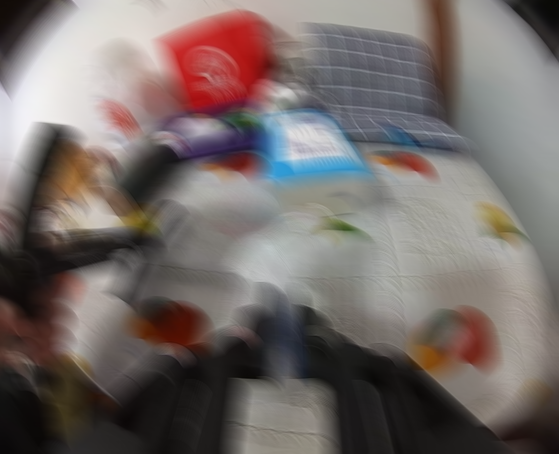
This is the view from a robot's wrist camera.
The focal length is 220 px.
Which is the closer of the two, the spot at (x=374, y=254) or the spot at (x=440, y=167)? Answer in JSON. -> {"estimate": "spot at (x=374, y=254)"}
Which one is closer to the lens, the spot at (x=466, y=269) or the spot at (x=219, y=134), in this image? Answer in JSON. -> {"estimate": "spot at (x=466, y=269)"}
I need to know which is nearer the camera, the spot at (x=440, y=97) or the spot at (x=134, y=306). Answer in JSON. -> {"estimate": "spot at (x=134, y=306)"}
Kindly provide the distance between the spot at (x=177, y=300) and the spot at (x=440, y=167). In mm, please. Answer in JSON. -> {"estimate_mm": 376}
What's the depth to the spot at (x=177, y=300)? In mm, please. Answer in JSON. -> {"estimate_mm": 175}
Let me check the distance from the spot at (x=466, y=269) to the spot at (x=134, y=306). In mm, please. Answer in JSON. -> {"estimate_mm": 329}
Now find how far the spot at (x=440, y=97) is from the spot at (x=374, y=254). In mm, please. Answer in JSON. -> {"estimate_mm": 617}
